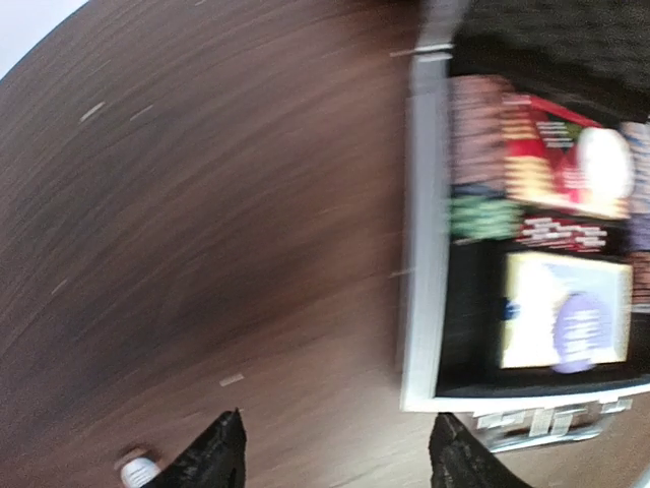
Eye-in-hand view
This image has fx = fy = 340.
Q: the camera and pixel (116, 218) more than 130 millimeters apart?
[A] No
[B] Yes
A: [B] Yes
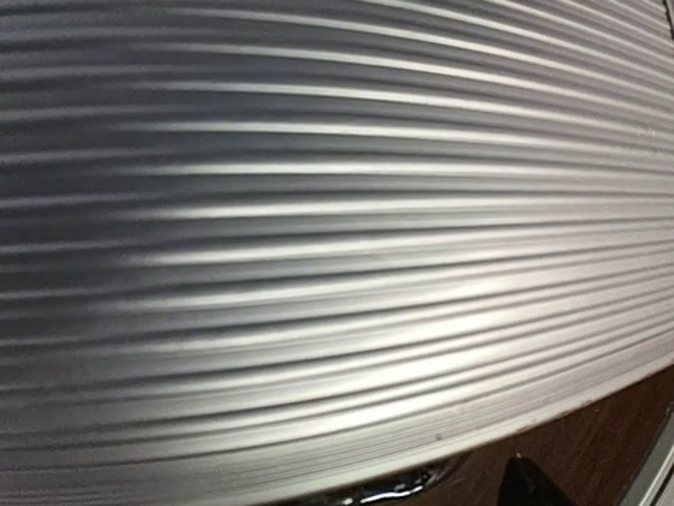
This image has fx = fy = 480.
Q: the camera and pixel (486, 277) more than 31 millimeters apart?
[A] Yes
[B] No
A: [A] Yes
